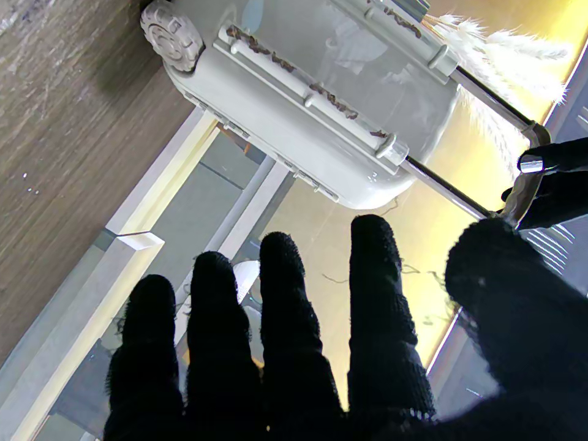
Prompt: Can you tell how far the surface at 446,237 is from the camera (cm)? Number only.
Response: 59.0

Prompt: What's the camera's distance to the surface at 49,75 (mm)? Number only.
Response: 237

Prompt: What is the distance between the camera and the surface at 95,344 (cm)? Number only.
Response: 51.7

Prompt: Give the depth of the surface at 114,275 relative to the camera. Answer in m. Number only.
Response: 0.510

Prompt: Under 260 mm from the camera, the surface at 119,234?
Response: no

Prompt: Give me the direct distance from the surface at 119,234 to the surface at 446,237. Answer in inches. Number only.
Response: 21.5

